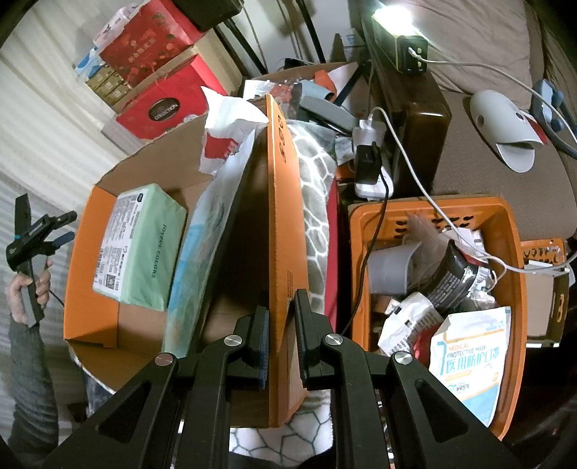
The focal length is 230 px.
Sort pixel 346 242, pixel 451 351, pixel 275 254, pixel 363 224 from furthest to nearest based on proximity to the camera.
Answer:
pixel 346 242
pixel 363 224
pixel 451 351
pixel 275 254

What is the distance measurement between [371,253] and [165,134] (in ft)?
0.930

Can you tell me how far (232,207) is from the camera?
0.138m

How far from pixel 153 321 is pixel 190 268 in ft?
0.491

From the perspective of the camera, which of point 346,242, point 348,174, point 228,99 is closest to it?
point 228,99

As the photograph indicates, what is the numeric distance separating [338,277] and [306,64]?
0.809 m

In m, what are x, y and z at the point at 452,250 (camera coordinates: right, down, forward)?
(0.169, 0.015, 0.188)

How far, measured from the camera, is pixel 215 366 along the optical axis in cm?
6.3

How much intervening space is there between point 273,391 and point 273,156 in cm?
13.1

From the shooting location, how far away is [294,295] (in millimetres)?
115

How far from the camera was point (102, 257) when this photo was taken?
191 millimetres

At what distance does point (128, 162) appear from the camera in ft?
0.765

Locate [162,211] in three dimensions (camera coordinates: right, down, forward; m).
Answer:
(-0.135, -0.026, 0.216)

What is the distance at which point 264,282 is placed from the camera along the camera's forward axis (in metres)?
0.197

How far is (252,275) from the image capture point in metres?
0.201

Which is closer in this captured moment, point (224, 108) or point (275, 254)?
point (275, 254)

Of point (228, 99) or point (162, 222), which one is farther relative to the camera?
point (162, 222)

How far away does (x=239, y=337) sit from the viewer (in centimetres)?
7.8

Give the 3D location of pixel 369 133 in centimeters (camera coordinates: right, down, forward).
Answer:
(15.3, -19.0, 37.5)

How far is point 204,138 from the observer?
0.192m

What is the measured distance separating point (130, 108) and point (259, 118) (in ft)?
2.056

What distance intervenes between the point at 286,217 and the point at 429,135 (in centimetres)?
28.4

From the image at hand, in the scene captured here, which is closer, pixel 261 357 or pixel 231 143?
pixel 261 357
